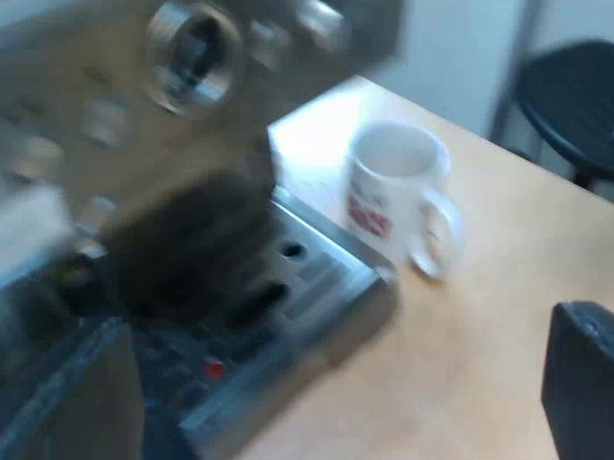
width of the mug more than 0.04 m? Return JSON. -> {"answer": true}
which direction does the mug need to be dragged to reach the espresso machine seen at (152, 297), right or left? Return JSON. -> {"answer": "left"}
Assuming the mug stays put, should the espresso machine seen at (152, 297) be carried down or up in the picture to reach it? Return JSON. -> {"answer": "up"}
